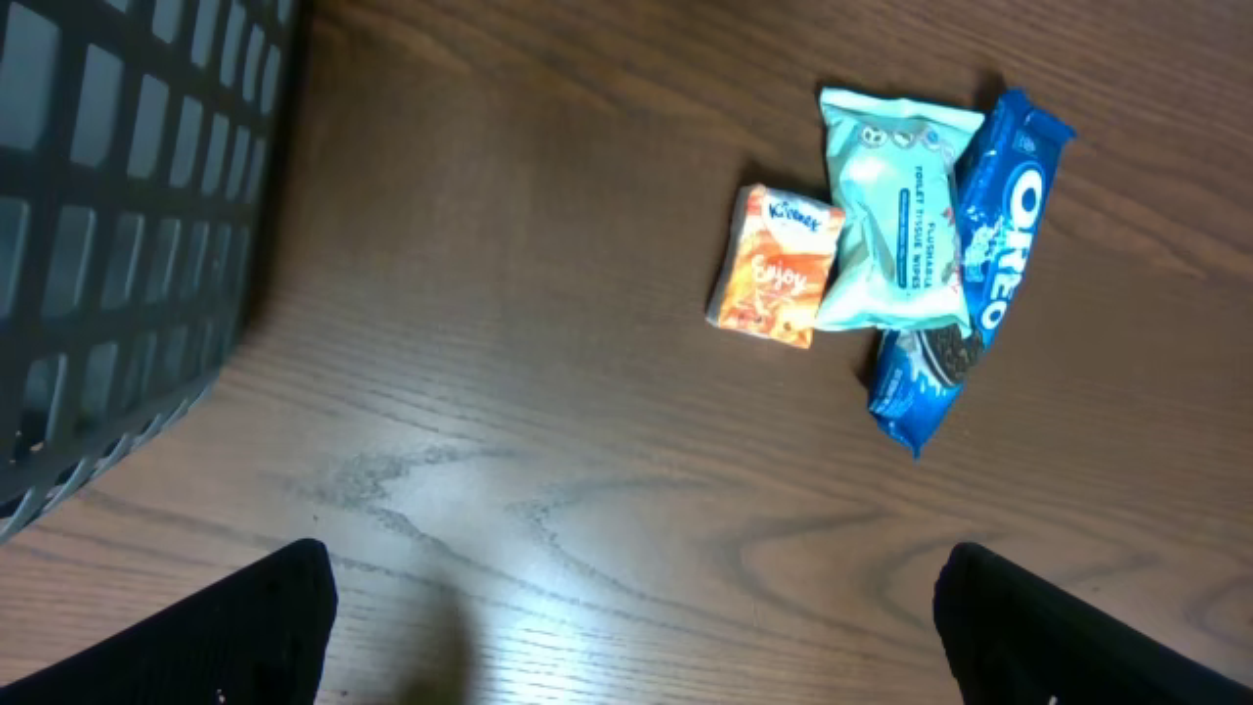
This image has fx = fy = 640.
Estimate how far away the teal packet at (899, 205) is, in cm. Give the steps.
Real size ≈ 11.6 cm
Edge pixels: (896, 328), (902, 100)
Size in pixels = √((902 − 896)² + (328 − 100)²) = 228 px
Depth = focal length × real size ÷ size in pixels = 640 × 11.6 ÷ 228 = 32.6 cm
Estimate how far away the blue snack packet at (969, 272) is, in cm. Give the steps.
Real size ≈ 18.7 cm
Edge pixels: (894, 437), (1043, 111)
Size in pixels = √((1043 − 894)² + (437 − 111)²) = 358 px
Depth = focal length × real size ÷ size in pixels = 640 × 18.7 ÷ 358 = 33.4 cm
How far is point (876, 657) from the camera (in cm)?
38.6
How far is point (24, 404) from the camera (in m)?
0.14
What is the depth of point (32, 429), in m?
0.14
